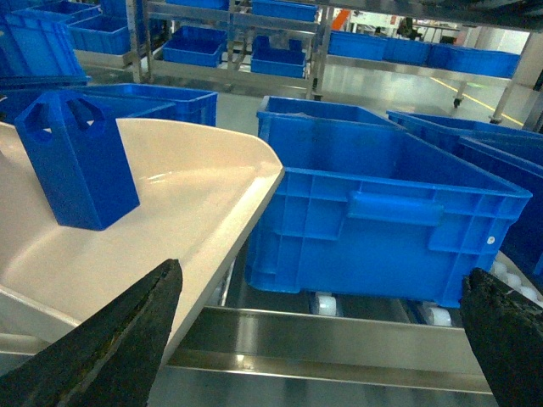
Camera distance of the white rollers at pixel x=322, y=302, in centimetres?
43 cm
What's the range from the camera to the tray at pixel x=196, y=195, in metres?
0.30 m
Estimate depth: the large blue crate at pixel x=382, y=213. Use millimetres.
372 mm
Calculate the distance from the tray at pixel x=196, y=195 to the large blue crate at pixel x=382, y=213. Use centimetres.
20 cm
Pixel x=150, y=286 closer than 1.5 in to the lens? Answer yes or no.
no
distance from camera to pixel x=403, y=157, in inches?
29 in
